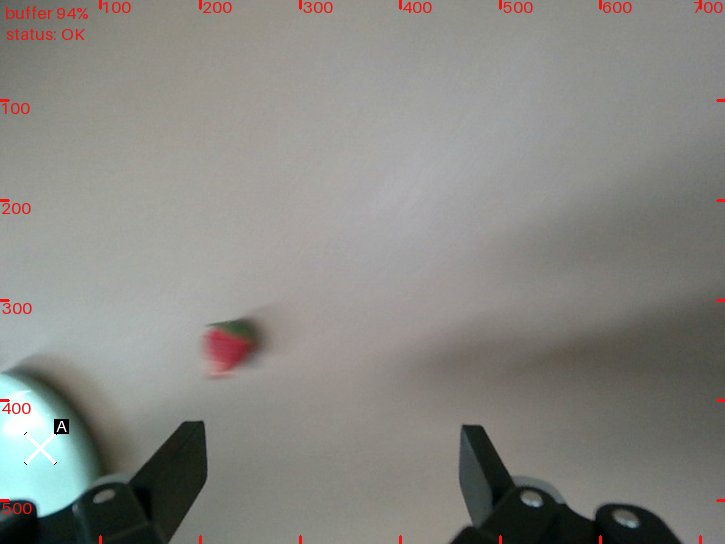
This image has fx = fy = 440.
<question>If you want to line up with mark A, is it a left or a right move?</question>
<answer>left</answer>
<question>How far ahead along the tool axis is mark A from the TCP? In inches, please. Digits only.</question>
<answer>9.0</answer>
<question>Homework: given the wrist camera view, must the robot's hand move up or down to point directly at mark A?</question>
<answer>down</answer>
